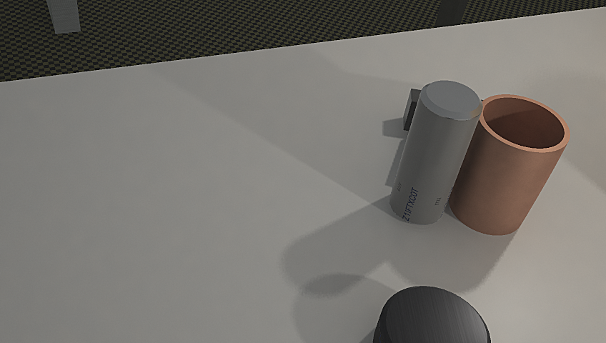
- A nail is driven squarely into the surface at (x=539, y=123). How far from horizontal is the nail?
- 1 deg
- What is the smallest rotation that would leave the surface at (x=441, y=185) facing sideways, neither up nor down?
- 0 deg
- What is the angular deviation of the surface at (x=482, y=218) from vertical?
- 3 deg
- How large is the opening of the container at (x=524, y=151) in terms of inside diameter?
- 7 cm
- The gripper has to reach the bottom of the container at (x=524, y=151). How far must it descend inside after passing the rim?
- 11 cm
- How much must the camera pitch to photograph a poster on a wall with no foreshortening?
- 42 deg
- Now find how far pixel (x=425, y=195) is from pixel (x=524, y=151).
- 9 cm
